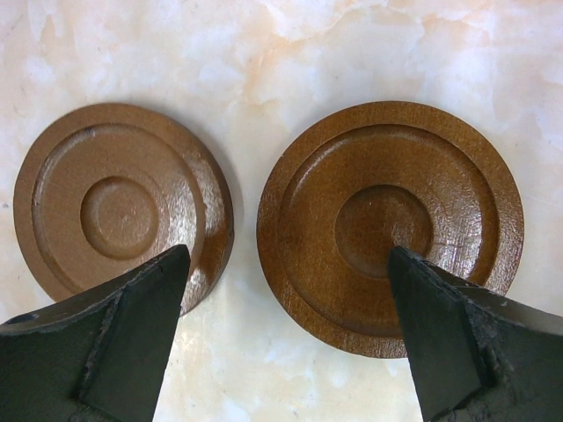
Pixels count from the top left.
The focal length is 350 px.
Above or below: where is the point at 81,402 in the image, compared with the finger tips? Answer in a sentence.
The point at 81,402 appears below the finger tips in the image.
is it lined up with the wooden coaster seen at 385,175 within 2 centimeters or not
No.
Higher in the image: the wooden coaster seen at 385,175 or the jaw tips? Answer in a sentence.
The wooden coaster seen at 385,175 is higher in the image.
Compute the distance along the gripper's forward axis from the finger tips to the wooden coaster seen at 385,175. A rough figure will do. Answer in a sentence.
Moving straight along its axis, the tool tip reaches the level of the wooden coaster seen at 385,175 after 1 inch.
